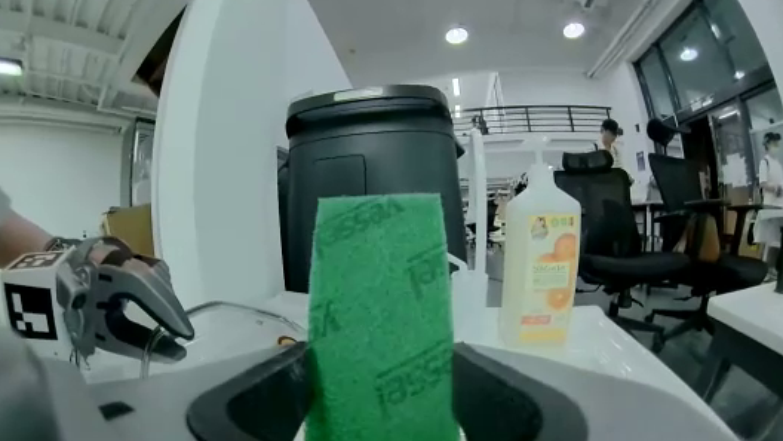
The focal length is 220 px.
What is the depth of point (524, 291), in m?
0.265
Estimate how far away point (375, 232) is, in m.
0.099
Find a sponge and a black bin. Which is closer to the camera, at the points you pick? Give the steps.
Sponge: pixel (381, 425), depth ≈ 7.9 cm
Black bin: pixel (381, 140), depth ≈ 56.9 cm
Depths: 7.9 < 56.9
Closer: sponge
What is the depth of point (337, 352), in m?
0.088
